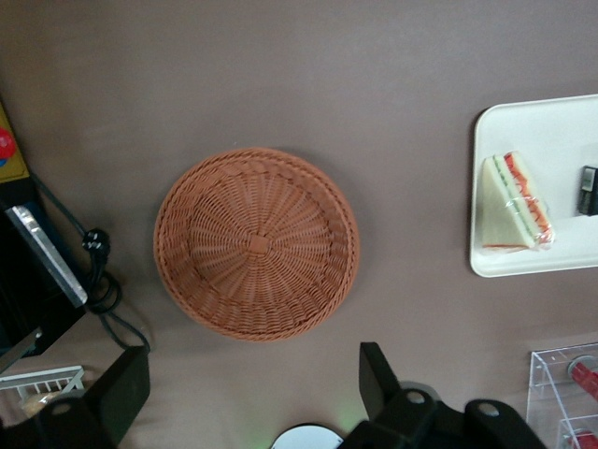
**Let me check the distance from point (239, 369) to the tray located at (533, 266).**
That's roughly 0.53 m.

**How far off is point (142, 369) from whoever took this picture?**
It's roughly 0.14 m from the lens.

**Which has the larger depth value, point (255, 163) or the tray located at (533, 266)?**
The tray located at (533, 266) sits farther back.

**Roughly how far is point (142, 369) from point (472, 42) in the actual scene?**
Close to 0.55 m.

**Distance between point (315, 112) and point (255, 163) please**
That's roughly 0.11 m.

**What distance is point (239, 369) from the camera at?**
About 0.64 m from the camera.

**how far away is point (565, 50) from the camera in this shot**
About 0.49 m.

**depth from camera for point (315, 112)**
Depth: 0.51 m.

